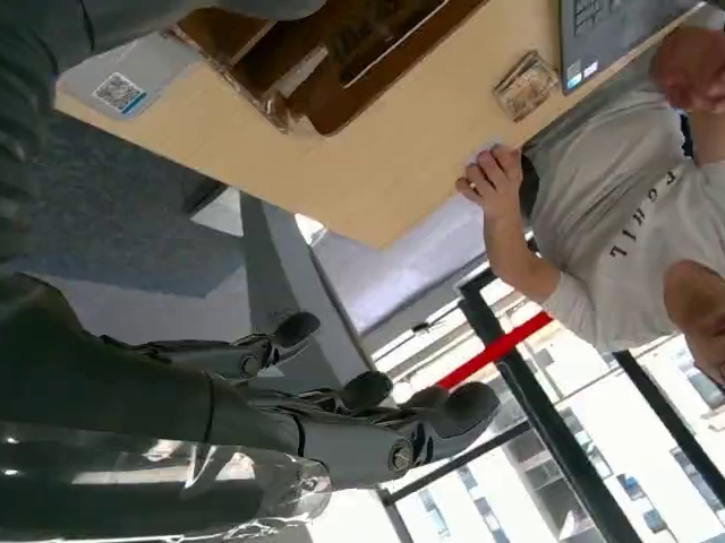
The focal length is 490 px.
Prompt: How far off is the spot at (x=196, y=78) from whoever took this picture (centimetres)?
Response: 35.1 centimetres.

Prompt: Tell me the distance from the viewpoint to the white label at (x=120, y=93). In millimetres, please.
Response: Around 304 millimetres.

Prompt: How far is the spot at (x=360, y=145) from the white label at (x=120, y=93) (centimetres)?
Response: I get 25.4 centimetres.

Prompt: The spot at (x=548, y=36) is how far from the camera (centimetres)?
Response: That's 50.8 centimetres.

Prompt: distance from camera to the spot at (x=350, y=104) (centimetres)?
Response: That's 25.8 centimetres.

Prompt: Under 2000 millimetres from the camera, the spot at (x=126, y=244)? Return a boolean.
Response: True

